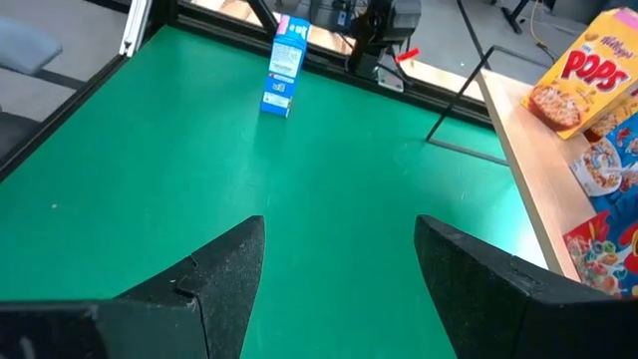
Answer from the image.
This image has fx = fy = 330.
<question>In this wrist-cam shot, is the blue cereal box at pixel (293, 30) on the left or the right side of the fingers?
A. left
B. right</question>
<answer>A</answer>
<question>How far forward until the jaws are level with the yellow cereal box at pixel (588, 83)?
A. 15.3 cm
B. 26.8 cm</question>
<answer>B</answer>
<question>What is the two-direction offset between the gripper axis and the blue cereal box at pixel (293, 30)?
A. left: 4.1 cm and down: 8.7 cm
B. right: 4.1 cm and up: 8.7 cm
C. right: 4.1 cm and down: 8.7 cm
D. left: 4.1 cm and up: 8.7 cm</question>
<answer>D</answer>
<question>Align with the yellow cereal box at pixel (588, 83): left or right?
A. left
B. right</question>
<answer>B</answer>
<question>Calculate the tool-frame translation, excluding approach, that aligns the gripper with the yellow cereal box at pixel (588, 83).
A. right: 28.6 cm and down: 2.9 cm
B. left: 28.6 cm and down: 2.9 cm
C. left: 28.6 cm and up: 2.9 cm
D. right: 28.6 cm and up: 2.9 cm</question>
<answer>D</answer>
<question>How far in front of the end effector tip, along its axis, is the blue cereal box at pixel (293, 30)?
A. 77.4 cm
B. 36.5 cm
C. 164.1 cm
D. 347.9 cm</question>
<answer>B</answer>
